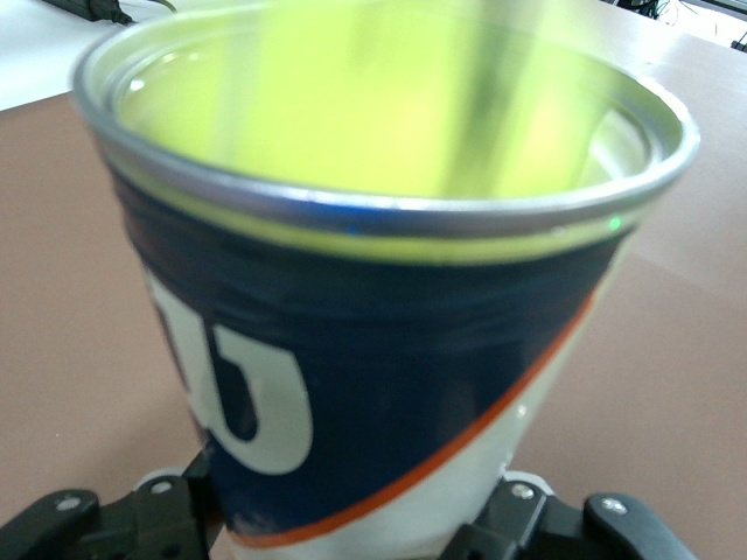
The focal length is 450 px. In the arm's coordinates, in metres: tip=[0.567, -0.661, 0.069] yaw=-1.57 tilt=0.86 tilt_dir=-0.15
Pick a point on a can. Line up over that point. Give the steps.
Can: at (350, 350)
Spot straight below the gripper: (348, 455)
Error right in the image ≈ -0.010 m
Error up in the image ≈ -0.026 m (measured parallel to the ground, though from here the point appears above the landing spot)
Image right, in the arm's axes = (cos(yaw), sin(yaw)) = (cos(-1.57), sin(-1.57)) = (0.001, -1.000)
Image up, in the arm's axes = (-sin(yaw), cos(yaw)) = (1.000, 0.001)
Move = error right × image right + error up × image up = -0.010 × (0.001, -1.000) + (-0.026) × (1.000, 0.001) = (-0.026, 0.010) m
Target = tip + move = (0.567, -0.661) + (-0.026, 0.010) = (0.541, -0.651) m
Length of the move = √((-0.026)² + 0.010²) = 0.028 m
Lined up already (within 0.02 m)? 0.028 ≥ 0.02, so no
